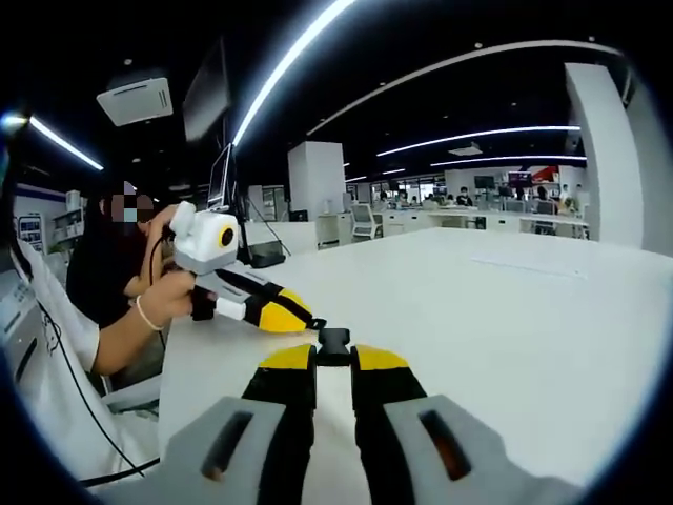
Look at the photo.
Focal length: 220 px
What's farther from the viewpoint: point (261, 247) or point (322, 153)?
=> point (322, 153)
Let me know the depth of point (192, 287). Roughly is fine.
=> 0.2 metres
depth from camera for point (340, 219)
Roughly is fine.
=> 4.2 metres
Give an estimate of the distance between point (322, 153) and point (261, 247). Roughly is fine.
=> 3.9 metres
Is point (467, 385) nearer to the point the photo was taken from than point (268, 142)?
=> yes
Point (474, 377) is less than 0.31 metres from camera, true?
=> yes
